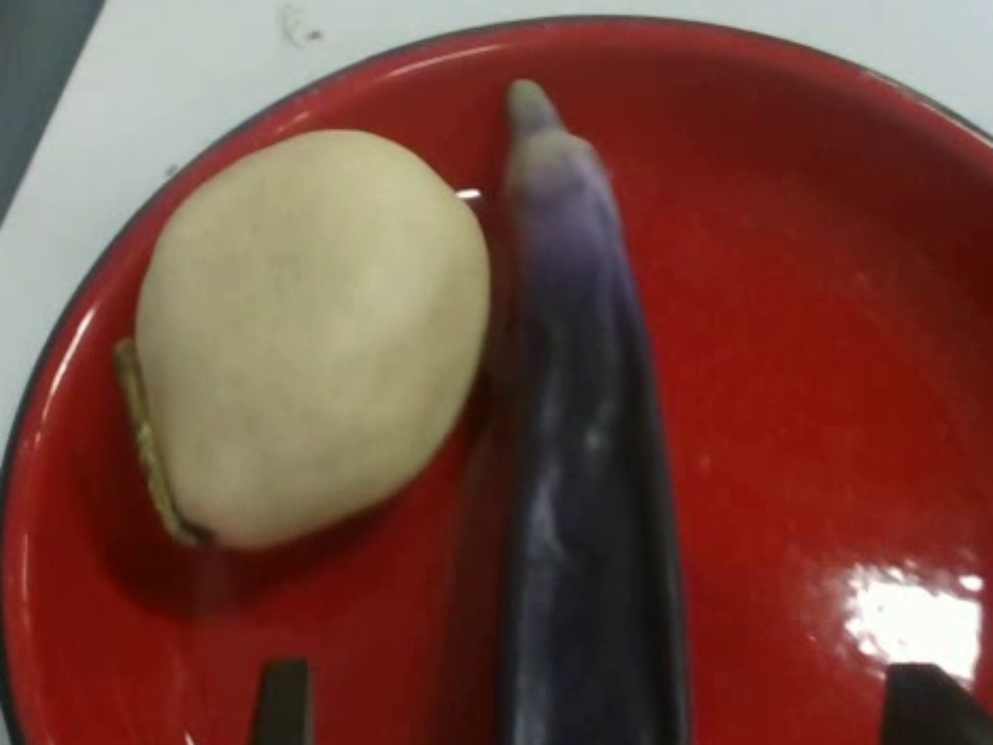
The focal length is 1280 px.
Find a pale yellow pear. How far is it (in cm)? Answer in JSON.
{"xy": [306, 336], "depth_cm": 24.9}
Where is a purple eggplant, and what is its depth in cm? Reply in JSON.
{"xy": [588, 576], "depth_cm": 24.8}
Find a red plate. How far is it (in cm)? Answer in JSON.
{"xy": [800, 298], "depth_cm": 30.5}
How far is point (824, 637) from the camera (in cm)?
27.3
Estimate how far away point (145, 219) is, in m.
0.298
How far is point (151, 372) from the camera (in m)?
0.260
